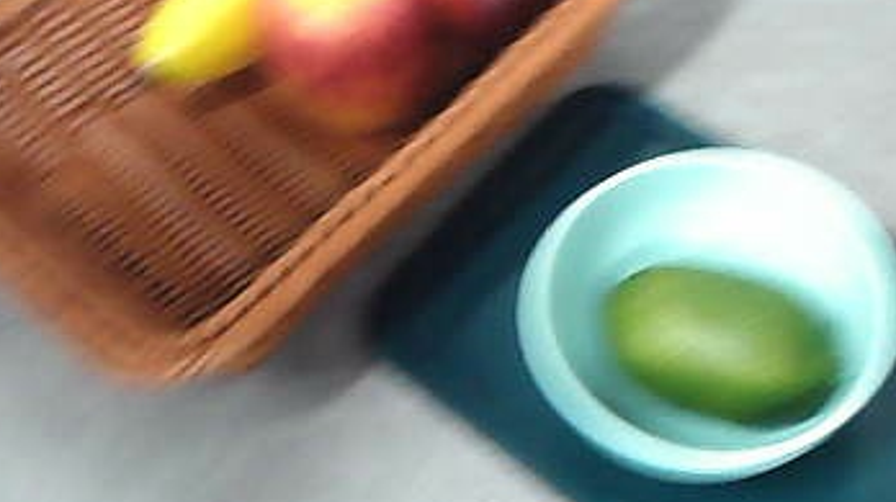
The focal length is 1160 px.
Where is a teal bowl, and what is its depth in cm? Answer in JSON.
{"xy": [722, 209], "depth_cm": 42.2}
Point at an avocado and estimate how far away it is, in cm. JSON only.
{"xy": [717, 341], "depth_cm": 38.6}
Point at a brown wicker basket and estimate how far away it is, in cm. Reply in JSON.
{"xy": [171, 225], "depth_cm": 48.1}
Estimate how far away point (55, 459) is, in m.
0.45
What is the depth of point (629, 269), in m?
0.43
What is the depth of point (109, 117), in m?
0.51
